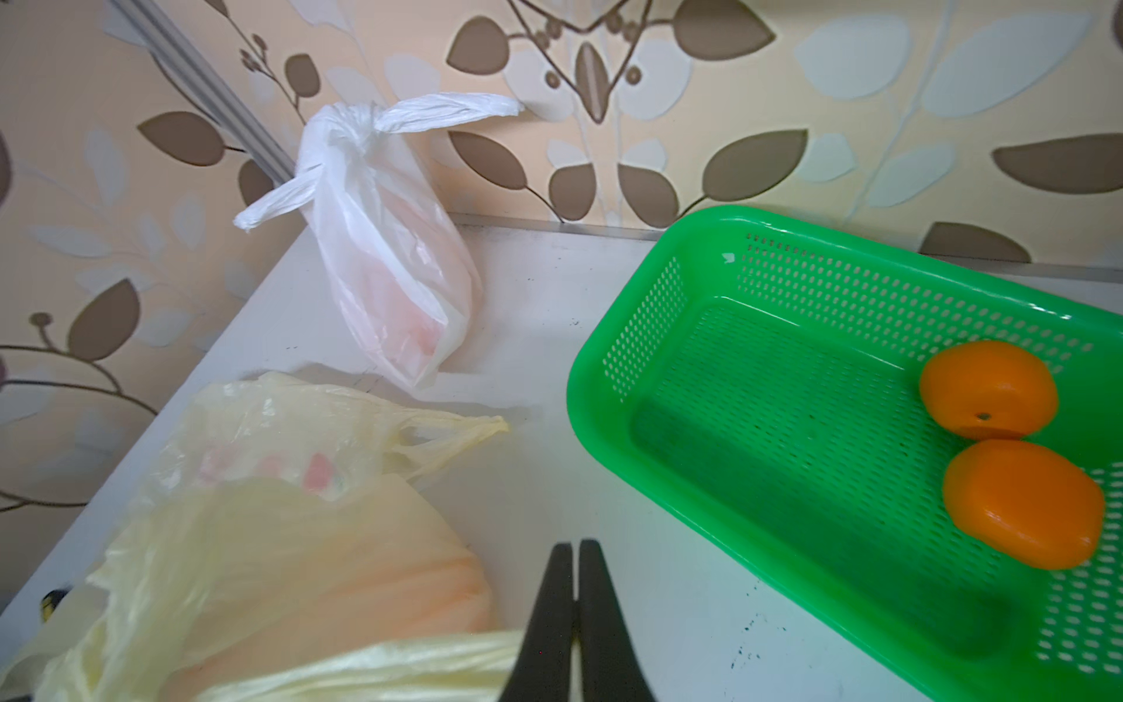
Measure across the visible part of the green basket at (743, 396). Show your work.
Physical size ≈ 26.5 cm
Edge pixels: (822, 619), (929, 258)
Size in the image = √((929 − 822)² + (619 − 258)²) = 377 px
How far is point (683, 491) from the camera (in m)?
0.28
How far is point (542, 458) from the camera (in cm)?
40.8
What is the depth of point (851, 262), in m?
0.34
